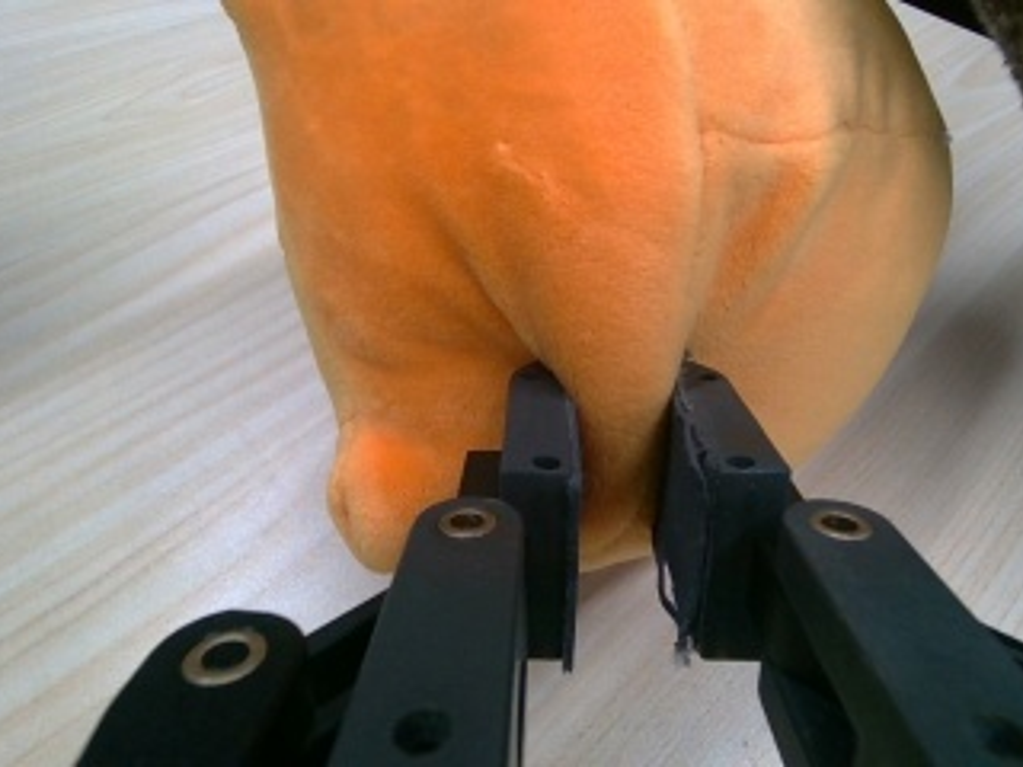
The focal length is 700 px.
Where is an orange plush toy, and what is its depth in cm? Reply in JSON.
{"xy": [580, 193], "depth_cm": 8.3}
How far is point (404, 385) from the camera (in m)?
0.101
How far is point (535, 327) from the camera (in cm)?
9.1
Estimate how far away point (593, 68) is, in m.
0.081
